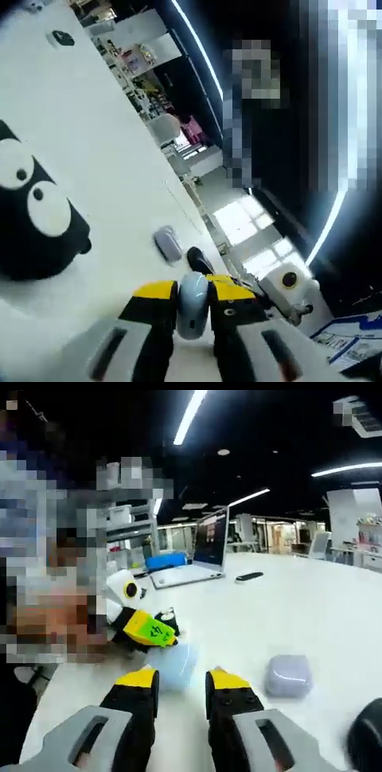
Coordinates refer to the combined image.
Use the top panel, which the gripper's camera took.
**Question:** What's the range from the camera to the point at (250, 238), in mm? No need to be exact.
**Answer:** 4579mm.

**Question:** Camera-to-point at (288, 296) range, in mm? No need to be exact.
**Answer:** 168mm.

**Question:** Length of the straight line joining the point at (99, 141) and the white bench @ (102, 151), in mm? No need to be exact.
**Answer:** 18mm.

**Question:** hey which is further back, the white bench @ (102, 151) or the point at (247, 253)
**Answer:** The point at (247, 253).

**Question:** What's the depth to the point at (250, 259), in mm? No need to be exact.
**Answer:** 4188mm.

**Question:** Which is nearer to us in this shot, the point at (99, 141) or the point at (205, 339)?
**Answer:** The point at (205, 339).

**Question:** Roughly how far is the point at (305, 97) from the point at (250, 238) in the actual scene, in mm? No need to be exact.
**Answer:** 3980mm.

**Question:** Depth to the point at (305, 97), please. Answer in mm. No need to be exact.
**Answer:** 1731mm.

